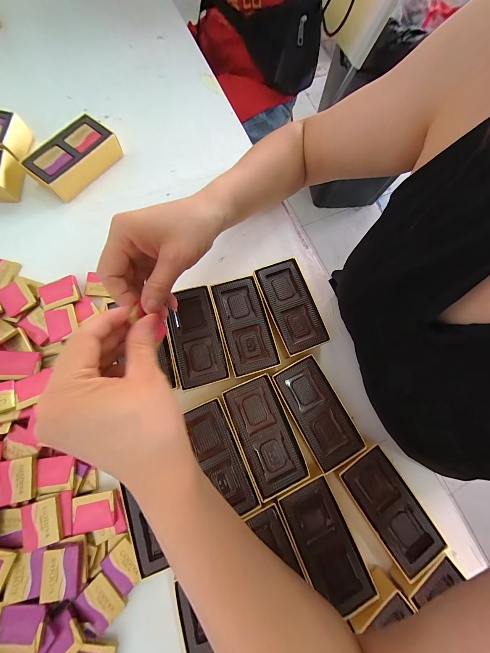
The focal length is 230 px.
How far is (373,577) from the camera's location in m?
0.236

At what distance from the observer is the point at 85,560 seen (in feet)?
0.721

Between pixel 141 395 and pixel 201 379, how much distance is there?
0.115 m

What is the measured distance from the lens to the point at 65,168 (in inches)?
11.73

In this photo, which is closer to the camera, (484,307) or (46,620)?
(484,307)

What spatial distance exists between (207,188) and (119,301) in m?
0.126

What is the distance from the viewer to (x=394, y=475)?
0.797 ft

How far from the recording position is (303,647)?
0.129m

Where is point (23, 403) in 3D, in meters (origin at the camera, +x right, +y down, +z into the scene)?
(-0.232, 0.080, 0.239)

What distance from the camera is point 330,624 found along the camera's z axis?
0.496 feet

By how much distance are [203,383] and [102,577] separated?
0.205 metres

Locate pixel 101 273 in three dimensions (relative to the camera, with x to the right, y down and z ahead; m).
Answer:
(-0.109, -0.040, 0.174)

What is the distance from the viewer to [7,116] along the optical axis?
0.306 meters

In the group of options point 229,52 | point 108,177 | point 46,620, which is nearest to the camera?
point 46,620

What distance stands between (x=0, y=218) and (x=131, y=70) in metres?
0.324

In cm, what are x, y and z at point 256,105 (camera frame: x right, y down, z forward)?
(2.9, -56.2, 58.0)

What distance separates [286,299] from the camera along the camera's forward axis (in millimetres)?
286

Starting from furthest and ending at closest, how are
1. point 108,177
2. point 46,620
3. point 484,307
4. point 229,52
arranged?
point 229,52 → point 108,177 → point 46,620 → point 484,307

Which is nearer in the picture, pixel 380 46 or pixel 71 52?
pixel 71 52

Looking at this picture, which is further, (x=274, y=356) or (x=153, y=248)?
(x=274, y=356)

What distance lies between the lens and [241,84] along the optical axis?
57.4cm

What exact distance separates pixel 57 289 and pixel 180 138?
463 millimetres

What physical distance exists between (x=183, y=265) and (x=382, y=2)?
0.757m
